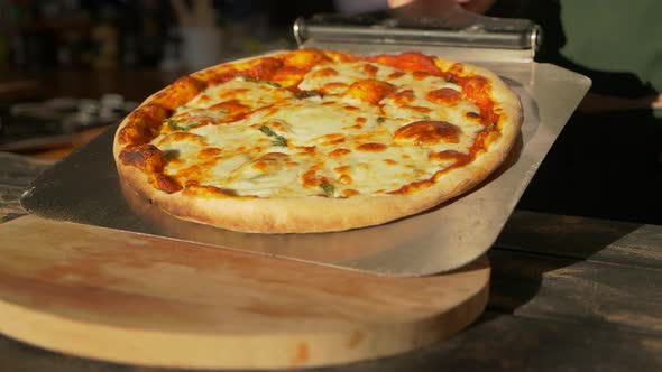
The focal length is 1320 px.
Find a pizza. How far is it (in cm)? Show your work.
Pixel: (315, 140)
Endpoints: (117, 157), (521, 120)
Span in pixels = √((521 - 117)² + (157 - 120)²) = 406 px
Physical span ≈ 27.8 cm
Distance = focal length × physical span / span in pixels = 1320 × 27.8 / 406 = 90.4 cm
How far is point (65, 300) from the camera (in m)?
0.741
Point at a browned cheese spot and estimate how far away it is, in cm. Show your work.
Pixel: (428, 132)
Endpoints: (395, 132), (459, 132)
Span in pixels = 459 - 395 = 64 px
Physical span ≈ 4.3 cm
Distance = focal length × physical span / span in pixels = 1320 × 4.3 / 64 = 88.7 cm
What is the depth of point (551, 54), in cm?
118.9
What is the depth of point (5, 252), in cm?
80.8
